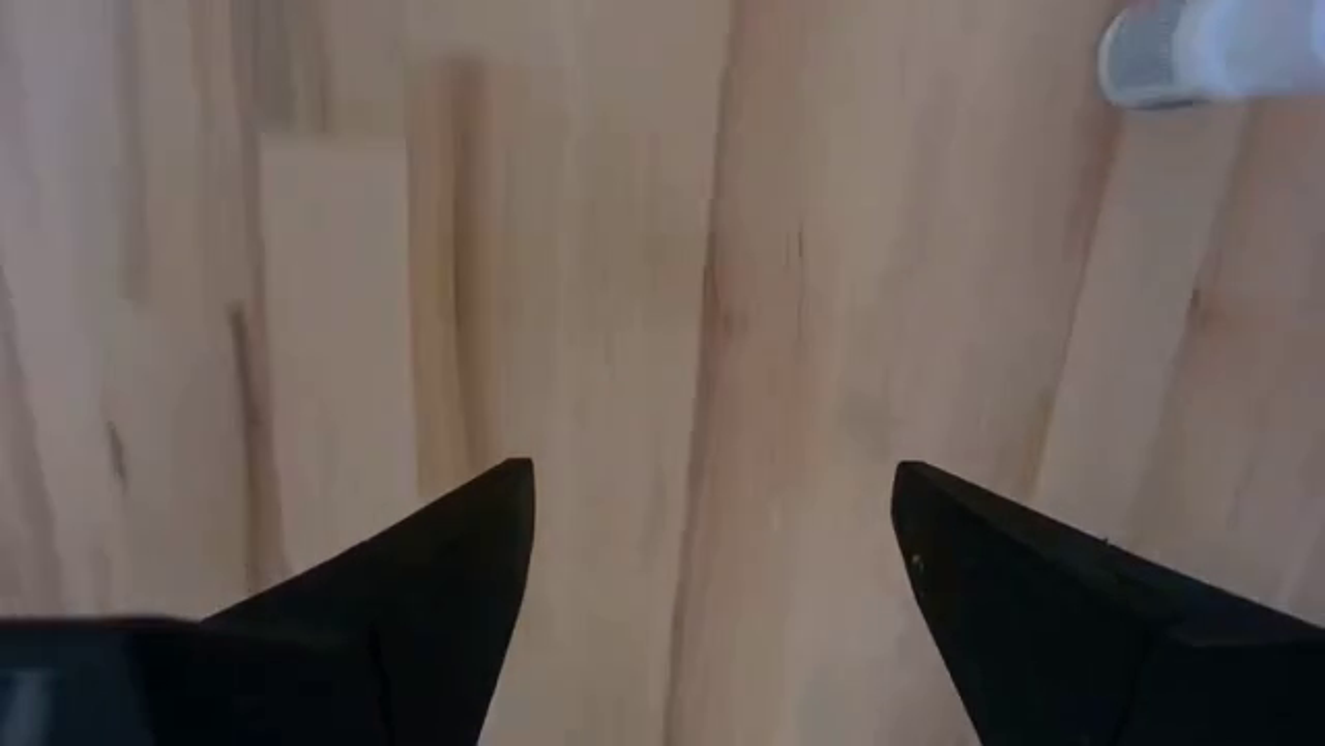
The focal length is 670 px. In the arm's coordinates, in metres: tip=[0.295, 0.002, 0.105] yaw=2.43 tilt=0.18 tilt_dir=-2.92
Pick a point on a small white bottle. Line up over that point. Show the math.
Small white bottle: pixel (1189, 50)
Going straight down, the gripper lands at: (660, 365)
Gap right in the image: about 0.146 m
Gap up in the image: about 0.092 m
Image right, in the arm's axes = (cos(yaw), sin(yaw)) = (cos(2.43), sin(2.43)) = (-0.757, 0.653)
Image up, in the arm's axes = (-sin(yaw), cos(yaw)) = (-0.653, -0.757)
Move = gap right * image right + gap up * image up = 0.146 * (-0.757, 0.653) + 0.092 * (-0.653, -0.757) = (-0.171, 0.026) m
New position = tip + move = (0.295, 0.002) + (-0.171, 0.026) = (0.124, 0.028) m
Distance to move = sqrt((-0.171)^2 + 0.026^2) = 0.173 m
Lined up before the move (within 0.02 m)? 0.173 >= 0.02, so no
